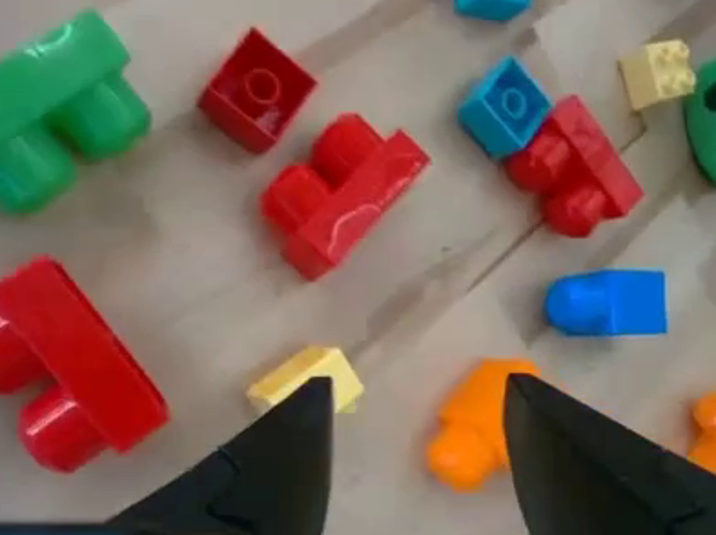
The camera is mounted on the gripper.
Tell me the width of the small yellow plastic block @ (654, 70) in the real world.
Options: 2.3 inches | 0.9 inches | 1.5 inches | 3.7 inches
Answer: 1.5 inches
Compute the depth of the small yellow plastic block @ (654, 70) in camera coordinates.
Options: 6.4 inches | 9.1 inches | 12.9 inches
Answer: 12.9 inches
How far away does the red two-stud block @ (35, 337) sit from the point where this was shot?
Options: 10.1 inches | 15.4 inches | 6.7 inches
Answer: 6.7 inches
